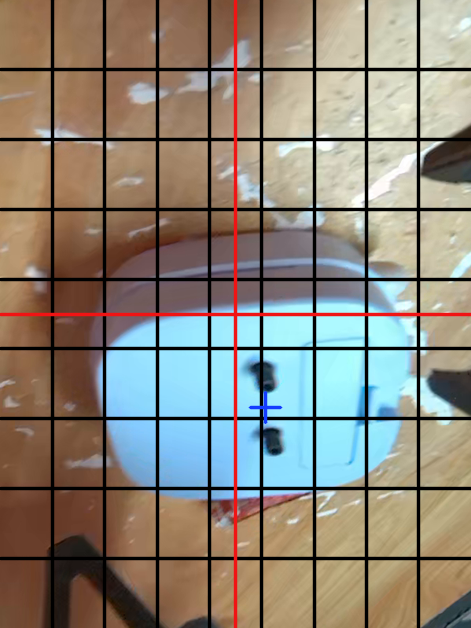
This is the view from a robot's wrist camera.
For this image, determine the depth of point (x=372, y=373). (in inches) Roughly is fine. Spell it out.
seven inches
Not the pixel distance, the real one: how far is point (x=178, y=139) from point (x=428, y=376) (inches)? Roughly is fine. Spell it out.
five inches
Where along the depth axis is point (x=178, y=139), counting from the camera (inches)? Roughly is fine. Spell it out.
six inches
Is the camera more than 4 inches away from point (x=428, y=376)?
yes
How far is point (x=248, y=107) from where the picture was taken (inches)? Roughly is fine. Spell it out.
six inches
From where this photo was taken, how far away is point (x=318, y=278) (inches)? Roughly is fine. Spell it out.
six inches
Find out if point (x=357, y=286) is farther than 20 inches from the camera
no
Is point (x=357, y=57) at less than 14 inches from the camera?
yes
